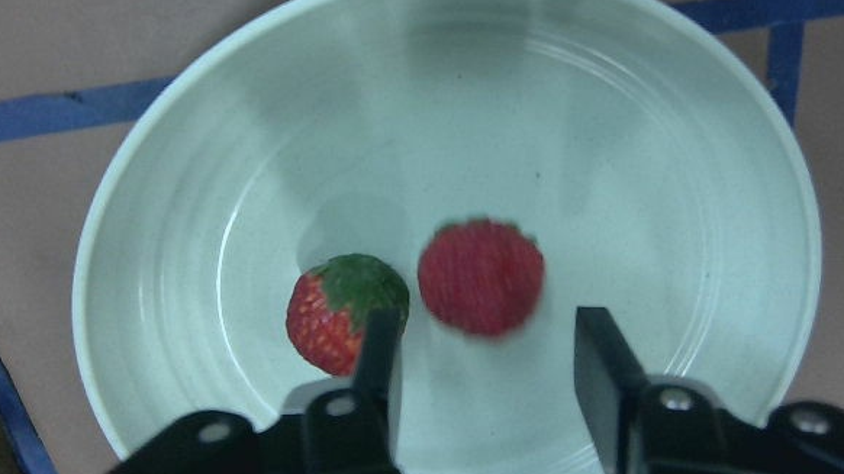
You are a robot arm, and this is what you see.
lateral delta fingertips to the dark-red strawberry @ <335, 294>
Reply in plain English.

It comes to 0.038 m left.

How far ahead along the tool axis is the plate @ <406, 99> from the TCP? Reply in plain English.

Still 0.025 m.

Is the plate @ <406, 99> on the gripper's right or left side? Reply in plain English.

The plate @ <406, 99>? left.

From the fingertips, how far forward (along the gripper axis) is the dark-red strawberry @ <335, 294>? Reply in plain English.

Close to 0.011 m.

Identify whether the end effector should move up or down in the wrist image to point at the plate @ <406, 99>. Reply in plain English.

Should be up.

vertical offset of the dark-red strawberry @ <335, 294> from the tool axis in the gripper frame? Reply in plain English.

Looks like 0.008 m up.

